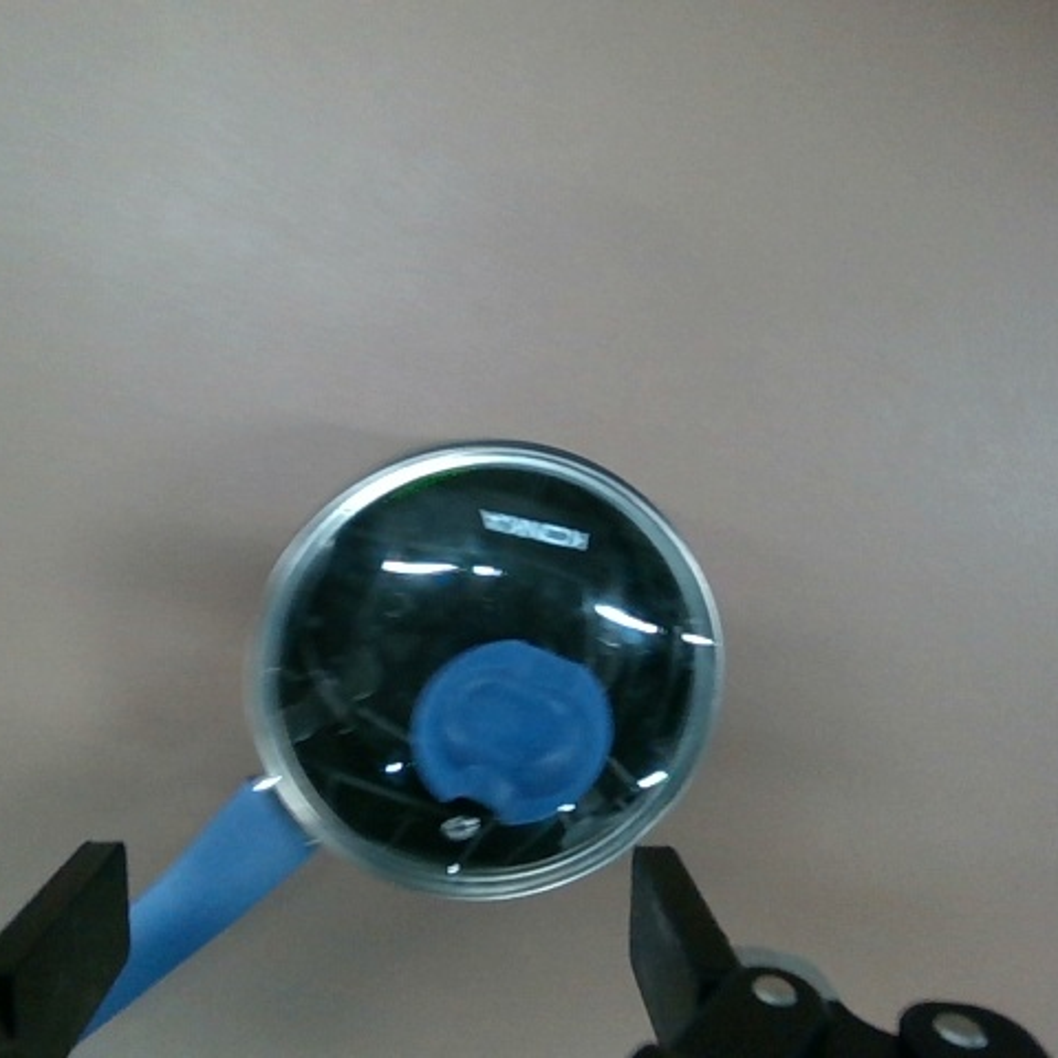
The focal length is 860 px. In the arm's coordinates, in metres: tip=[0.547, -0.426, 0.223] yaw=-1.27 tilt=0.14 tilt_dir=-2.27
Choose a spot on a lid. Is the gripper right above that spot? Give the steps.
Lid: at (490, 651)
Where the gripper would land: (375, 640)
Offset right in the picture: about 0.035 m
Offset up in the picture: about 0.005 m
Picture right, in the arm's axes = (cos(yaw), sin(yaw)) = (cos(-1.27), sin(-1.27)) = (0.296, -0.955)
Picture up, in the arm's axes = (-sin(yaw), cos(yaw)) = (0.955, 0.296)
Move = offset right * picture right + offset up * picture up = 0.035 * (0.296, -0.955) + 0.005 * (0.955, 0.296) = (0.015, -0.032) m
Target = tip + move = (0.547, -0.426) + (0.015, -0.032) = (0.562, -0.458) m
Distance to move = sqrt(0.015^2 + (-0.032)^2) = 0.035 m
Lined up (within 0.02 m)? 0.035 >= 0.02, so no
